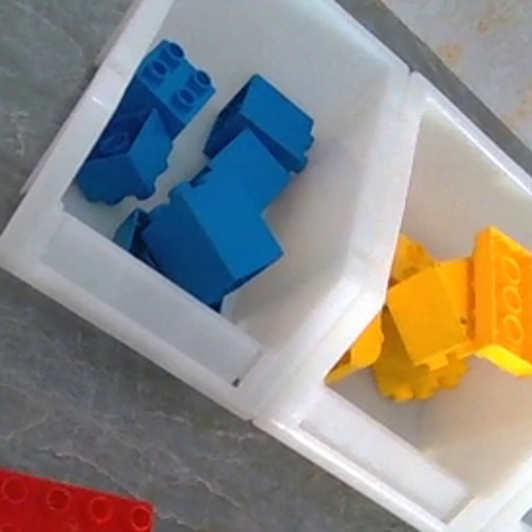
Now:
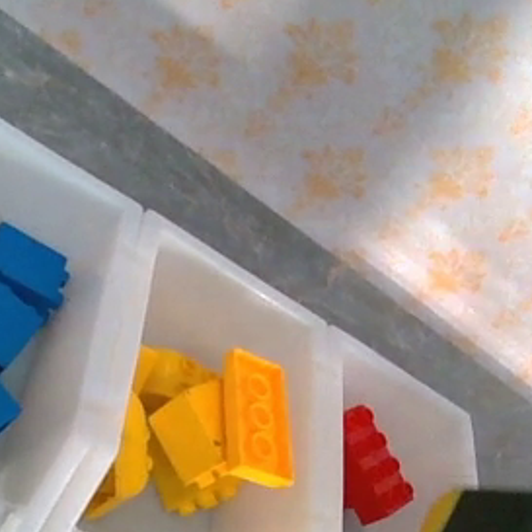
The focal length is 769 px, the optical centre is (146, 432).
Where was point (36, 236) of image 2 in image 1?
[285, 93]
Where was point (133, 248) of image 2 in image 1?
[399, 108]
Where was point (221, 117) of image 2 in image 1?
[455, 6]
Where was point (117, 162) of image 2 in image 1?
hidden
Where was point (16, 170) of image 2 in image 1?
[287, 13]
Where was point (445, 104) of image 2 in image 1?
out of view
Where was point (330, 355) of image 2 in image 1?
out of view
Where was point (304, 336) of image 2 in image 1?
out of view
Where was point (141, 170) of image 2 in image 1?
hidden
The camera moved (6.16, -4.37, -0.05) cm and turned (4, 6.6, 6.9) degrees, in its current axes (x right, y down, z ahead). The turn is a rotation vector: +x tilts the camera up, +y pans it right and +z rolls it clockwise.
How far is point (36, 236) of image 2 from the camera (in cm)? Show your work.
Same point in image 1: (285, 93)
Lens distortion: small
Corrected for the turn = (285, 93) rotated by (-4, -6.6, -6.9) degrees = (156, 150)
Disparity in x = 156 - 36 = 120 px
Pixels from centre = 156 - 146 = 10 px
Depth = (focal length * move right - pixels from centre * move ahead) / disparity = (769 * 6.16 - 10 * (-0.05)) / 120 = (4737.04 - (-0.5)) / 120 = 4737.54 / 120 = 39.5 cm
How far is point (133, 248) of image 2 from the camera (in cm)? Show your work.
Same point in image 1: (399, 108)
Lens distortion: small
Corrected for the turn = (399, 108) rotated by (-4, -6.6, -6.9) degrees = (264, 156)
Disparity in x = 264 - 133 = 131 px
Pixels from centre = 264 - 146 = 118 px
Depth = (focal length * move right - pixels from centre * move ahead) / disparity = (769 * 6.16 - 118 * (-0.05)) / 131 = (4737.04 - (-5.9)) / 131 = 4742.94 / 131 = 36.2 cm
